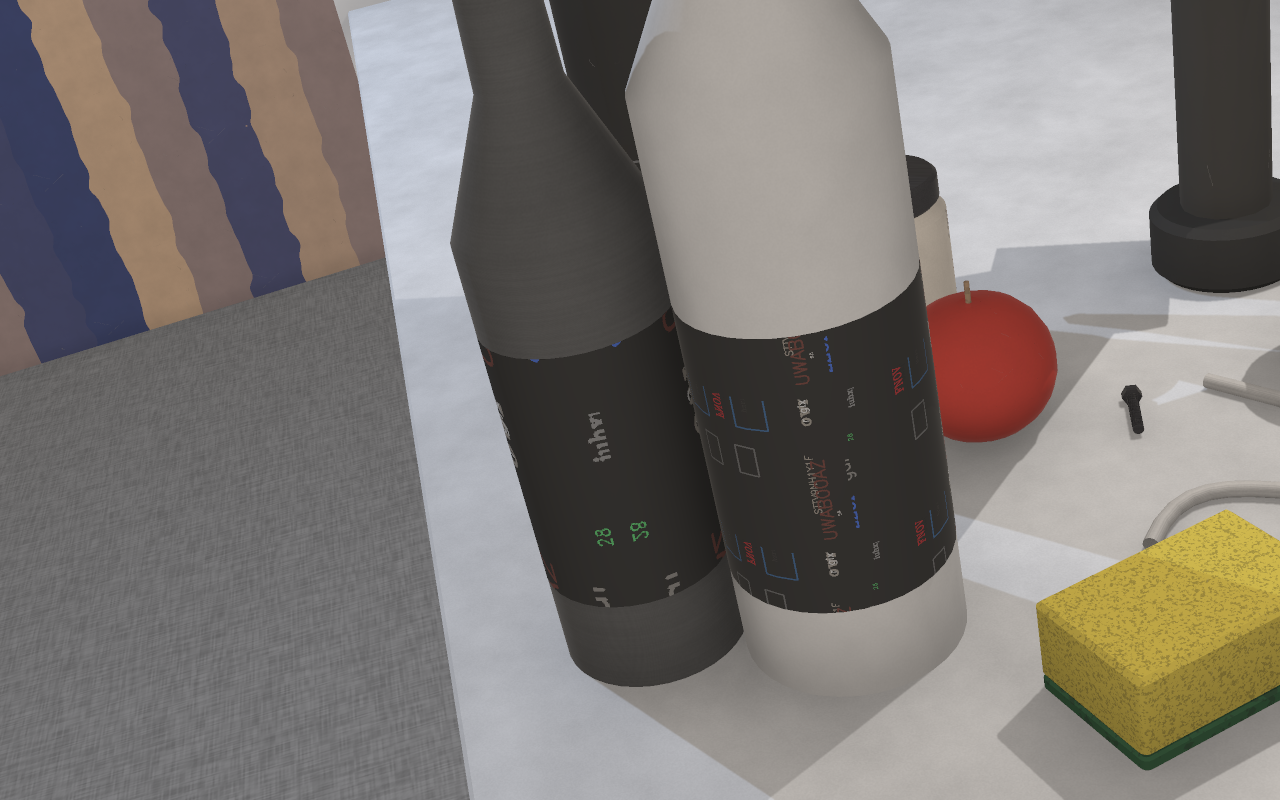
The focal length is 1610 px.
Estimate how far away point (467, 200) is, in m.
0.555
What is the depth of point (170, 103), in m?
3.228
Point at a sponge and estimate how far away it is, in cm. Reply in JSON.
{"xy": [1170, 639], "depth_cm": 53.6}
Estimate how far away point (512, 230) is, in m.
0.543
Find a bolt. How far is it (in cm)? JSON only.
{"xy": [1132, 402], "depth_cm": 72.3}
